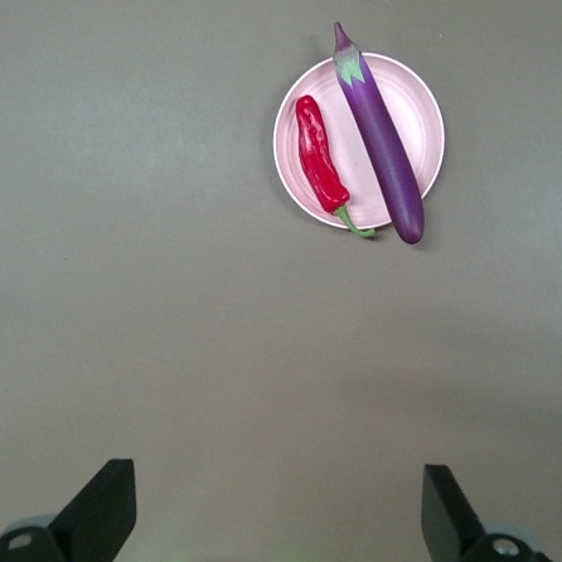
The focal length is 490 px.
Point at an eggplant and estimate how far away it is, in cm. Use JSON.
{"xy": [372, 116], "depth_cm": 52.5}
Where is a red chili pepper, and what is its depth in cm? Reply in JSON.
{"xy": [333, 194], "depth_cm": 56.8}
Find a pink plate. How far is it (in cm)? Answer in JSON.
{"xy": [411, 103], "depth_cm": 57.3}
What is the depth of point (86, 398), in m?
0.65
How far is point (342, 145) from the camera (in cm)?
59.0
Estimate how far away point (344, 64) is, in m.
0.53
